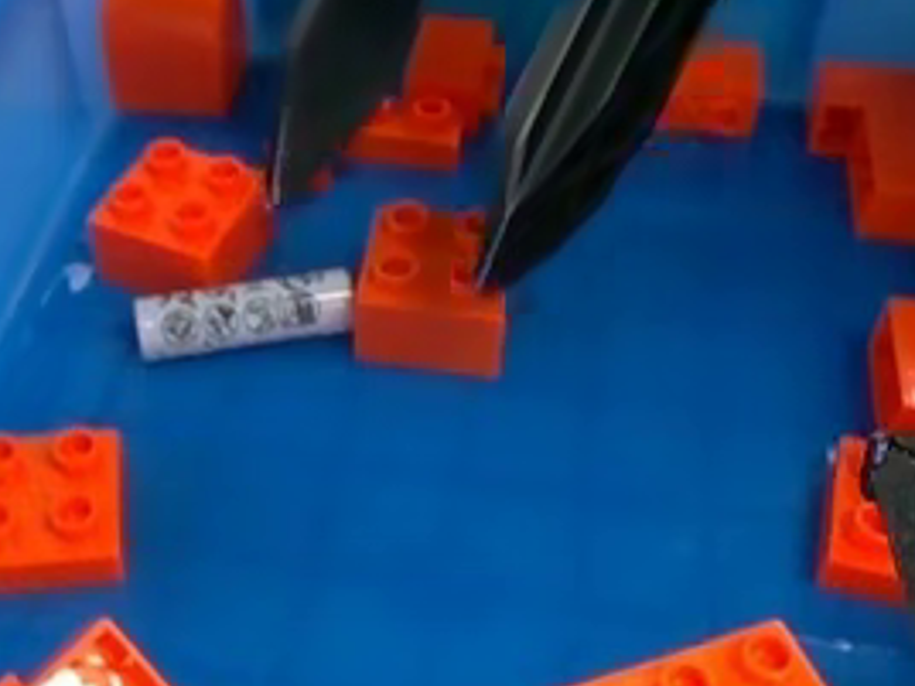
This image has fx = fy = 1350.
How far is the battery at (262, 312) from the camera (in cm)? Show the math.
Physical size ≈ 4.4 cm
Edge pixels: (135, 331), (351, 300)
Apparent size = sqrt((351 - 135)^2 + (331 - 300)^2) = 218 px
Depth = focal length * physical size / apparent size = 1350 * 4.4 / 218 = 27.2 cm
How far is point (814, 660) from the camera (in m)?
0.226
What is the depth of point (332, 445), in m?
0.261
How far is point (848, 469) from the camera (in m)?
0.244
